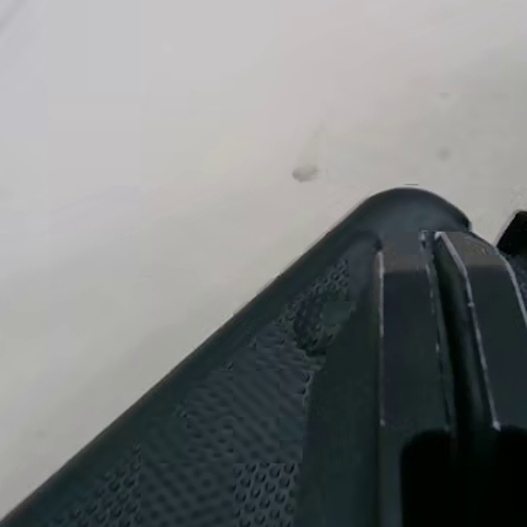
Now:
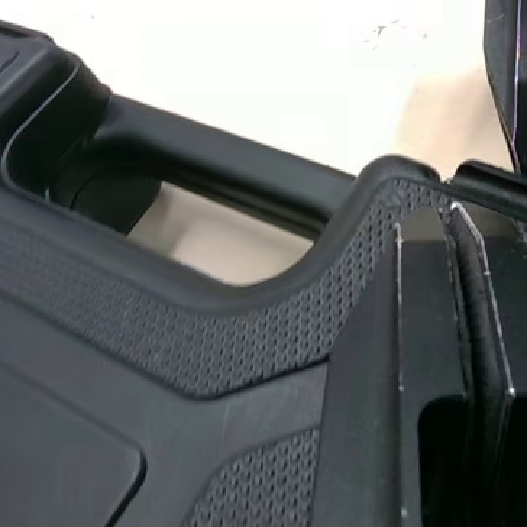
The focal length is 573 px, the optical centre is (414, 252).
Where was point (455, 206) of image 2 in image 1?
on the gripper
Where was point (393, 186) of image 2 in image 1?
moved
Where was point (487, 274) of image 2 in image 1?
on the gripper
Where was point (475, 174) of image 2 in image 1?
moved
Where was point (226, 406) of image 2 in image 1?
moved
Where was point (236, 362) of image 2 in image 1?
moved
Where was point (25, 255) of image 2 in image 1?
out of view
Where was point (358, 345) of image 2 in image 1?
on the gripper
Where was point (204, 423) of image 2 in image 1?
moved
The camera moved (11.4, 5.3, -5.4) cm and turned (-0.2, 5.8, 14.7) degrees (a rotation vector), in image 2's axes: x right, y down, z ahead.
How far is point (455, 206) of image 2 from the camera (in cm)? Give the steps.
Match in image 1: it moves with the camera, so can't triangulate
Depth by eye ≈ 10.7 cm
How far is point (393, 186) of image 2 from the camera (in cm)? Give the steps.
Match in image 1: it moved, so can't triangulate
Depth by eye ≈ 11.2 cm
